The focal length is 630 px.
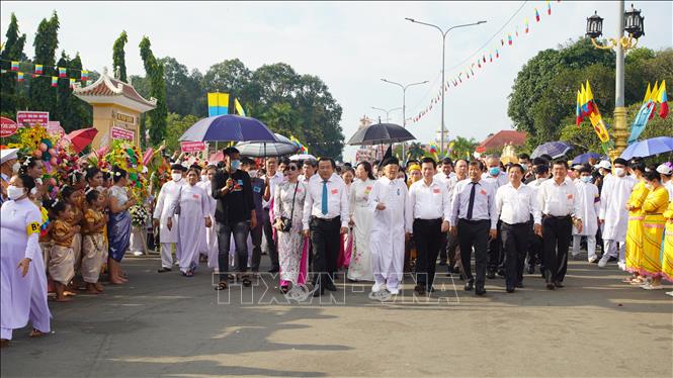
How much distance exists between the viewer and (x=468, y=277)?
9.15 m

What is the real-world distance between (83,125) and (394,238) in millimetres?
39207

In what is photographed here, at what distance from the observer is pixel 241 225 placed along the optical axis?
30.3ft

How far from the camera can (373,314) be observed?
7.42m

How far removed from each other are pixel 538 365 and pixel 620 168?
24.6 ft

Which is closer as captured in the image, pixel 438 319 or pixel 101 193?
pixel 438 319

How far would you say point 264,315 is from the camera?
7.34m

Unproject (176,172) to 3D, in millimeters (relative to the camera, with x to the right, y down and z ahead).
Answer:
(-2800, -292, 10953)

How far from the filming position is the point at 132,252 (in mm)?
13484

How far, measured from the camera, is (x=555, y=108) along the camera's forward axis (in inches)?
1686

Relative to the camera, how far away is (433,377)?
5.02m

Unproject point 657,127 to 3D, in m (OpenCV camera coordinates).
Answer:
(14.37, -2.74, 28.02)

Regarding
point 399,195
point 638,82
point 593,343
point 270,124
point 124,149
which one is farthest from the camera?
point 270,124

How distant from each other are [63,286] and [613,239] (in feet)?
31.5

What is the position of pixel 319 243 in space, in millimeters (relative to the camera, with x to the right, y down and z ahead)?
(-240, 756, 8734)

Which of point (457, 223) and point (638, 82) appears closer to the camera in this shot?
point (457, 223)

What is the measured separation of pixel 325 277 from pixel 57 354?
3.98 metres

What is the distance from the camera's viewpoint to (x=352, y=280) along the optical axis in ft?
33.1

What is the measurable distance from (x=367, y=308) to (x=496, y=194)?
2.98m

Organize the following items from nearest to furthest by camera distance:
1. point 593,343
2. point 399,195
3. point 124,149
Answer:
point 593,343 → point 399,195 → point 124,149

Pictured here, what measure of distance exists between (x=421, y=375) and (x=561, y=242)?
5.10 metres

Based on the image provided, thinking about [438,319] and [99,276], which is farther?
[99,276]

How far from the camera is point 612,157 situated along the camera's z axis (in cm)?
1662
